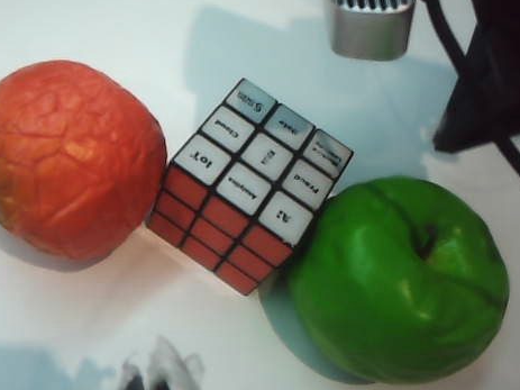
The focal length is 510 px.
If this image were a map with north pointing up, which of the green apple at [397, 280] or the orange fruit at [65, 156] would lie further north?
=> The orange fruit.
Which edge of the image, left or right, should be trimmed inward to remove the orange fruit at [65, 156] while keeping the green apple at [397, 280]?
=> Left.
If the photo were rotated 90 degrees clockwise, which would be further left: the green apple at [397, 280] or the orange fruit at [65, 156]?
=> The green apple.
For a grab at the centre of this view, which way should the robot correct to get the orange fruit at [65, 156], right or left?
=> Left.
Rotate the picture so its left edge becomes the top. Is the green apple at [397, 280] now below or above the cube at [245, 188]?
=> Below.
